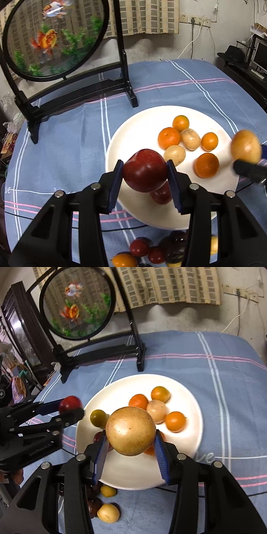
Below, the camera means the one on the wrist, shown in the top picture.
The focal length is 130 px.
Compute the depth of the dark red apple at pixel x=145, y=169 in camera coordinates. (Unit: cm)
Roughly 9.9cm from the viewpoint.
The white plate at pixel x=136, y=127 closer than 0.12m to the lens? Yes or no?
No
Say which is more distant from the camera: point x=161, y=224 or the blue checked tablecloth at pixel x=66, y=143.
The blue checked tablecloth at pixel x=66, y=143 is farther.
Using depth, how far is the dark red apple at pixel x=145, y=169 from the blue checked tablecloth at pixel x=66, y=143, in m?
Roughly 0.258m.
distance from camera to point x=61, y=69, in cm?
It's about 26.5cm away.
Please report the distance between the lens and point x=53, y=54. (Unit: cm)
22.3cm from the camera.
